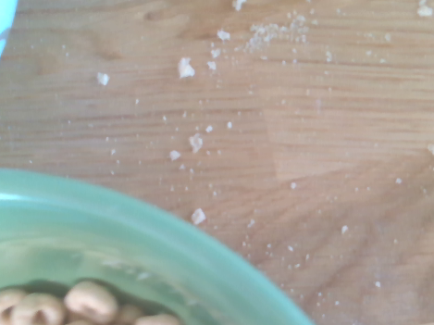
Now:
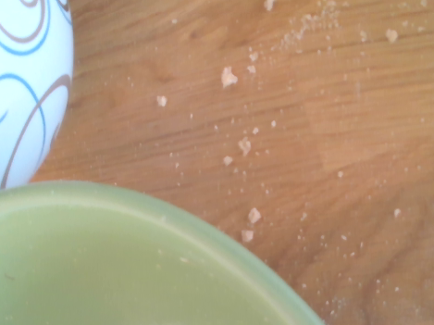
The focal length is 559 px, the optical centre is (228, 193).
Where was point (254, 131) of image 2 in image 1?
[208, 129]
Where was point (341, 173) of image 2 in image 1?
[293, 184]
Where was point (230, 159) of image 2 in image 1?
[177, 154]
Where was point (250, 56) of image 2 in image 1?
[211, 52]
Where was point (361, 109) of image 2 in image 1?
[319, 125]
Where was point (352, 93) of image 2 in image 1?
[312, 108]
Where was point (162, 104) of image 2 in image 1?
[103, 82]
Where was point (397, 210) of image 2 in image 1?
[344, 227]
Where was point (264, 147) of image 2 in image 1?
[216, 147]
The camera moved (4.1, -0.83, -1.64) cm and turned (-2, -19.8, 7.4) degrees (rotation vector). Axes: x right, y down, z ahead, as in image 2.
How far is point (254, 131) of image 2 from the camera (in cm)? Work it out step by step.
Same point in image 1: (208, 129)
Lens distortion: small
With the camera's turn undone = (208, 129) rotated by (2, 19.8, -7.4) degrees = (397, 96)
Parallax in x = 397 - 254 = 143 px
Pixels from centre = 397 - 228 = 169 px
Depth = (focal length × move right - pixels from centre × move ahead) / parallax = (559 × 4.1 - 169 × (-1.64)) / 143 = (2291.9 - (-277.16)) / 143 = 2569.06 / 143 = 18.0 cm
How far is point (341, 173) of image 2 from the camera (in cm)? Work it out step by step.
Same point in image 1: (293, 184)
Lens distortion: small
With the camera's turn undone = (293, 184) rotated by (2, 19.8, -7.4) degrees = (502, 140)
Parallax in x = 502 - 341 = 161 px
Pixels from centre = 502 - 228 = 274 px
Depth = (focal length × move right - pixels from centre × move ahead) / parallax = (559 × 4.1 - 274 × (-1.64)) / 161 = (2291.9 - (-449.36)) / 161 = 2741.26 / 161 = 17.0 cm
